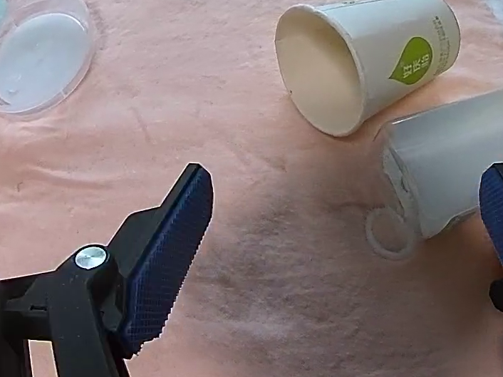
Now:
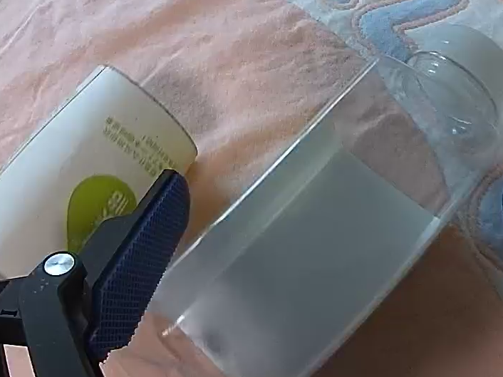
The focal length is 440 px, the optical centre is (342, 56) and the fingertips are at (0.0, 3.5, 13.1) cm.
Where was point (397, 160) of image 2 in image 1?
out of view
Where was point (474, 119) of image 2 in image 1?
out of view
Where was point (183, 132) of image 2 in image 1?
[456, 51]
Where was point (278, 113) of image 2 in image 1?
[484, 78]
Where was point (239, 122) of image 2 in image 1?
[461, 70]
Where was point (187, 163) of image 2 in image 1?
[445, 69]
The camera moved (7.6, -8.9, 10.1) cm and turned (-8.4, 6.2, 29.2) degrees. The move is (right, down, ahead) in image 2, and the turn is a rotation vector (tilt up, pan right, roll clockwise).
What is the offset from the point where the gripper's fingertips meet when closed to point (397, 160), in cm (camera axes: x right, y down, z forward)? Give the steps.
In image 1: out of view, so can't triangulate
Depth ≈ 16.7 cm
Right of the camera ≈ 2.1 cm
Down from the camera ≈ 4.1 cm
From the fingertips = (right, down, depth) - fingertips = (2.1, 4.1, 16.7) - (0.0, 3.5, 13.1) = (2.1, 0.6, 3.6) cm
Is that point where the fingertips would close? no
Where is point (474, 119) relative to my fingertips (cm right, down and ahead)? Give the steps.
In image 1: out of view, so can't triangulate
Depth ≈ 15.0 cm
Right of the camera ≈ 4.7 cm
Down from the camera ≈ 2.2 cm
From the fingertips = (right, down, depth) - fingertips = (4.7, 2.2, 15.0) - (0.0, 3.5, 13.1) = (4.7, -1.3, 1.9) cm
Is that point where the fingertips would close? no
